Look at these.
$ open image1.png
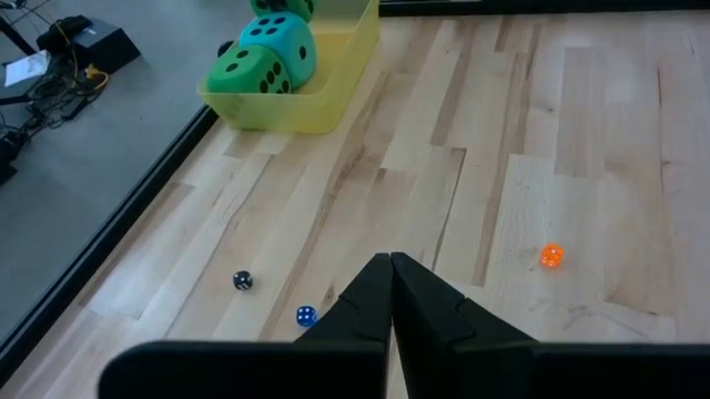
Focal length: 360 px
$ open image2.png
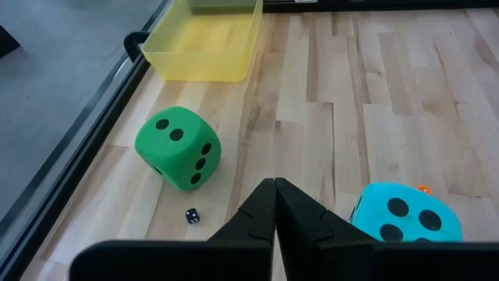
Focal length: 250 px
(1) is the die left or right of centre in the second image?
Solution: Right.
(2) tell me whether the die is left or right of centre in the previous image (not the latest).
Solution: Left.
